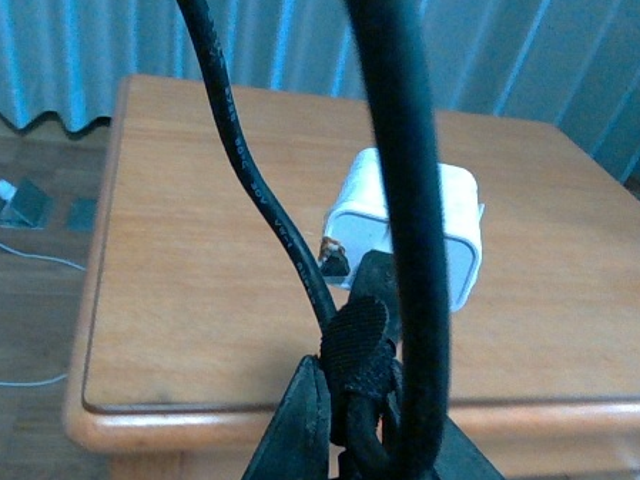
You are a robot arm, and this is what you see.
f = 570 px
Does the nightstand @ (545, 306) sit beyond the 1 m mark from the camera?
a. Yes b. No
b

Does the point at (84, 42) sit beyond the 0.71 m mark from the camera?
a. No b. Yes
b

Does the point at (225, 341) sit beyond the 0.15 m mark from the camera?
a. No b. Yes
b

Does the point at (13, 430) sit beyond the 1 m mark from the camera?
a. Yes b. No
b

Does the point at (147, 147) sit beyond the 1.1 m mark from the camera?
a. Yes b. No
b

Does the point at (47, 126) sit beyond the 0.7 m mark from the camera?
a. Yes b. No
a

